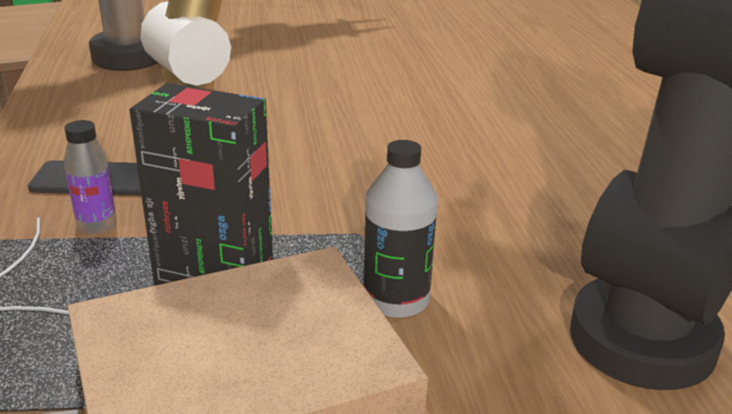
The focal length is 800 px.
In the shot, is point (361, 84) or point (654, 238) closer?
point (654, 238)

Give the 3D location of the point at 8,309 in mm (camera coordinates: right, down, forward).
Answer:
(-334, 96, 750)

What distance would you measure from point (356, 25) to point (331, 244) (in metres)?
0.73

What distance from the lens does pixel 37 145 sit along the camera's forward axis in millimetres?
1045

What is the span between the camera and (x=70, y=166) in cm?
82.8

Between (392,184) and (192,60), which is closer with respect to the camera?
(392,184)

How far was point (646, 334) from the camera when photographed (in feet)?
2.25

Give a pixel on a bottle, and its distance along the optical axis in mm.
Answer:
[88,178], 835 mm

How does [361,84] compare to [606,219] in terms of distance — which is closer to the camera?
[606,219]

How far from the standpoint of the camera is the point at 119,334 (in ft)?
2.12

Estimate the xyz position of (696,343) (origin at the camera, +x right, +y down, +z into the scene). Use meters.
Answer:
(0.281, 0.116, 0.683)

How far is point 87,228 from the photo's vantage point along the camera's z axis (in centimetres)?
86.5

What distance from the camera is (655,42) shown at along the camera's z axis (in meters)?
0.59

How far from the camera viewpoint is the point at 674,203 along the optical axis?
0.63 meters

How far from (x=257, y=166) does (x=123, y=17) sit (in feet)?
2.13

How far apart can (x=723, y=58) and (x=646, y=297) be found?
0.21 m

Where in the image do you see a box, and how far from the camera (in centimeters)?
(203,180), 69.9 centimeters

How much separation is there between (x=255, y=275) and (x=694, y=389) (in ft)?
1.28

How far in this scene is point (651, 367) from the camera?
26.28 inches
